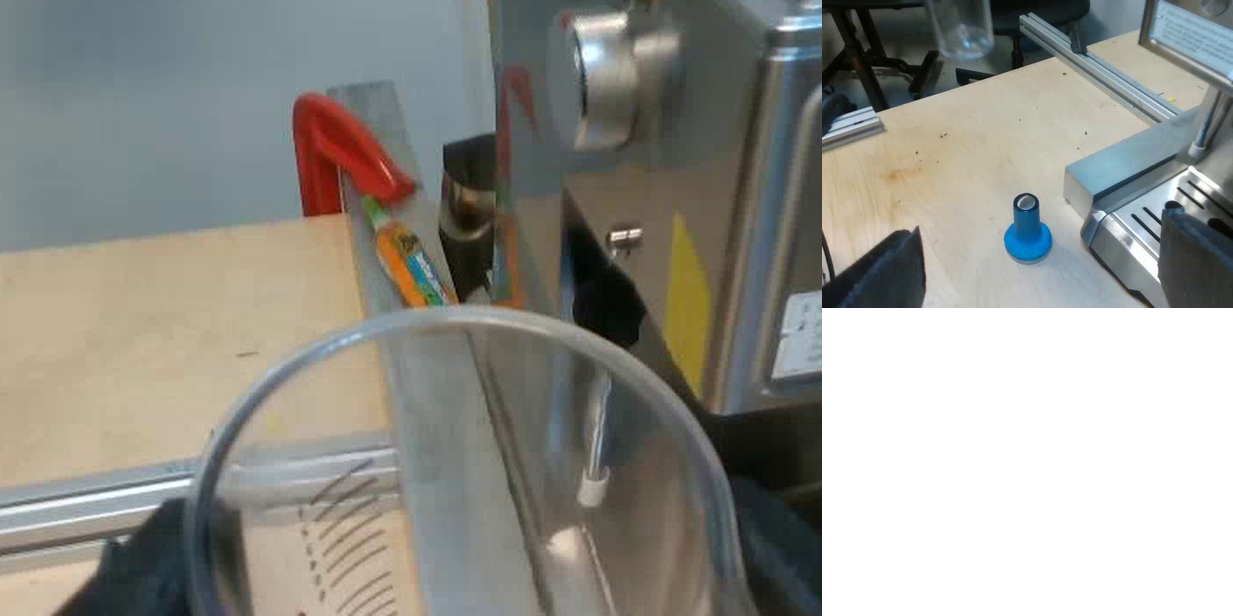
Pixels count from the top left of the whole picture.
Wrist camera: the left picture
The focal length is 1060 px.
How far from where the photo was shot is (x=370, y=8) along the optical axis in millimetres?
1147

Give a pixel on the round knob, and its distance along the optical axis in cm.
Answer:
[608,67], 27.1 cm

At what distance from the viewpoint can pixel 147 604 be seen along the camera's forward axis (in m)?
0.092

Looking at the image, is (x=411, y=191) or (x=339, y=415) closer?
(x=339, y=415)

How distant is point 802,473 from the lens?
1.449 feet

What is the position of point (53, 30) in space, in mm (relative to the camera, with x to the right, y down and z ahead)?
(-371, -288, 1121)

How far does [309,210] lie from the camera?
74.2cm

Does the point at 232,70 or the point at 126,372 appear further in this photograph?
the point at 232,70

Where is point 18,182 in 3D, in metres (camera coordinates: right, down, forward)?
(-0.445, -0.142, 1.217)

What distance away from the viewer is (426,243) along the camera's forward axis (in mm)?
600

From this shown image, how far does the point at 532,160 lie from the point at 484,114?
853 mm

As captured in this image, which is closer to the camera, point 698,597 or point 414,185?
point 698,597

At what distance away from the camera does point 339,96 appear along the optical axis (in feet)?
2.439

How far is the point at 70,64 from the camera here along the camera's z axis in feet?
3.751

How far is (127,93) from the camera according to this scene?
3.835 ft

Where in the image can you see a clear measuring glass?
[460,504]

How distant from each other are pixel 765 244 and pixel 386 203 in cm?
42.5

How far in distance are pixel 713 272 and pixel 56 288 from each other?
53.1 cm

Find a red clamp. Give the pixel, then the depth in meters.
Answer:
(346, 146), 0.667 meters

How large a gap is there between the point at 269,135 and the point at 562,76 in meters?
0.959
